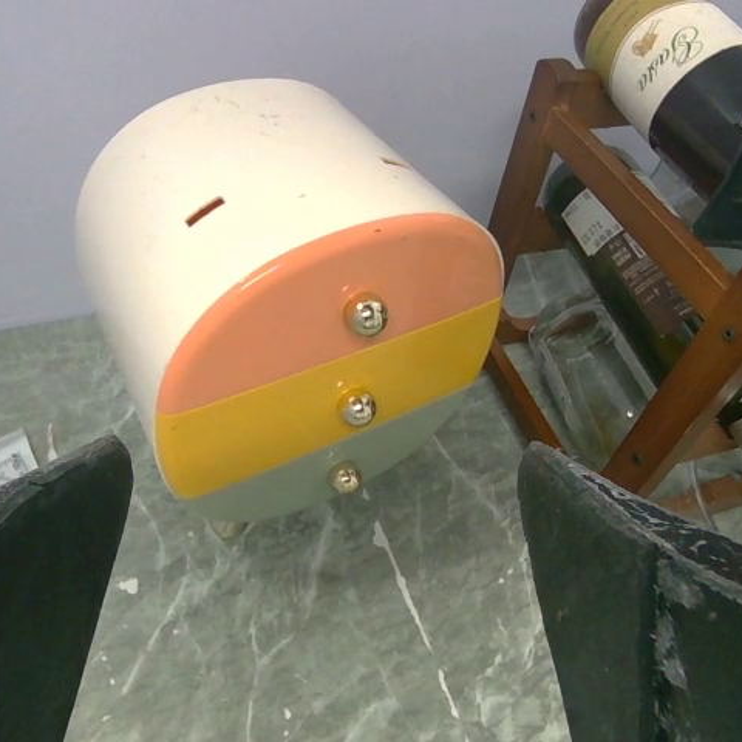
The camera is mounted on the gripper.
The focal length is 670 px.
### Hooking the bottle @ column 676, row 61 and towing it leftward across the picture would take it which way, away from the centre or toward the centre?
toward the centre

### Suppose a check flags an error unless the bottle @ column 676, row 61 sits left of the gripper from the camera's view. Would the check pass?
no

